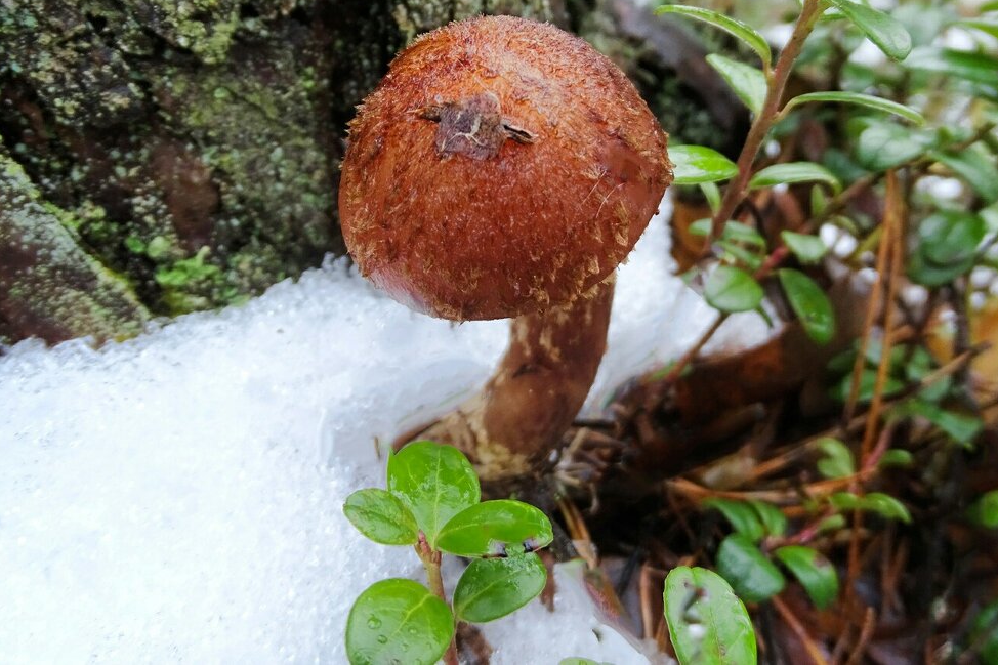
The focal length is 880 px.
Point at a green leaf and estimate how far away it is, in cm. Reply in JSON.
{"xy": [858, 101], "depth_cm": 13.7}
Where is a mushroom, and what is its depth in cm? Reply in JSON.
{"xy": [505, 212], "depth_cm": 11.4}
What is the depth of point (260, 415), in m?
0.163
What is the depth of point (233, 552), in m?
0.145
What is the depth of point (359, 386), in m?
0.173
